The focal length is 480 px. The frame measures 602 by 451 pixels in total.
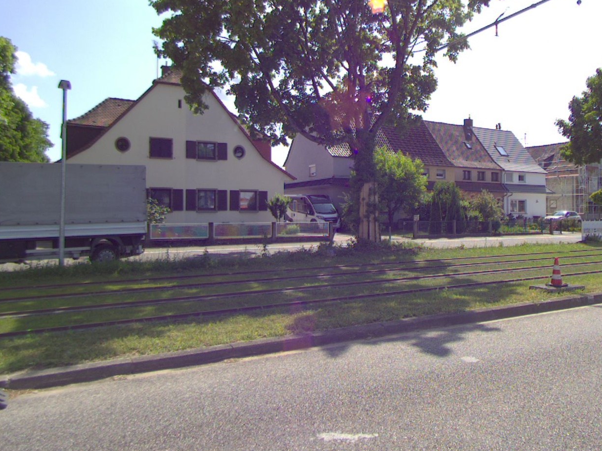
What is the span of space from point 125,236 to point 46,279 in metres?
3.53

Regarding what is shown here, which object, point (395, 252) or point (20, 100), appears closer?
point (395, 252)

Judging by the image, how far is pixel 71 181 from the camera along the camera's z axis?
1353 cm

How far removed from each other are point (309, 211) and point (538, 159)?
115ft

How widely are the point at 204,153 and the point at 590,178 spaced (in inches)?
1716

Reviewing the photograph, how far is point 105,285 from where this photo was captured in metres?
10.2

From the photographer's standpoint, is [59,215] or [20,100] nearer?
[59,215]

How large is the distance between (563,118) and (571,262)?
1643 centimetres

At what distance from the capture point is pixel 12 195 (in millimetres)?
12954

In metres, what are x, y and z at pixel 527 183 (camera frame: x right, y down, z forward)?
(23.24, -4.13, 47.52)

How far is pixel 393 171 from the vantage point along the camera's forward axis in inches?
1337

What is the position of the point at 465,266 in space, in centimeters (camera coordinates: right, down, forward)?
(442, 105, 1264)

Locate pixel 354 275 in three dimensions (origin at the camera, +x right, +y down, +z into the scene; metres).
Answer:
(1.27, 1.11, 11.18)

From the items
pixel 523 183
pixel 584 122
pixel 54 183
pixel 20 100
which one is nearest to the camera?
pixel 54 183

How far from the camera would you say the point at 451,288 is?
867 centimetres

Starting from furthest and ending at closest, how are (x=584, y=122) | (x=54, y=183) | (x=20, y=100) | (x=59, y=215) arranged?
(x=20, y=100)
(x=584, y=122)
(x=54, y=183)
(x=59, y=215)

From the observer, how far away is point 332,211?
3490 centimetres

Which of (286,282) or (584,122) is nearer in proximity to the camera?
(286,282)

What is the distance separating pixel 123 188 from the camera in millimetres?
14066

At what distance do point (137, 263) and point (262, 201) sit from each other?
18277mm

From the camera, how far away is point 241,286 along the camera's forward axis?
32.7 feet

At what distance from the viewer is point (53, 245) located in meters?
13.3

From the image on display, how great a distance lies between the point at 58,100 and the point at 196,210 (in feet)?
54.9
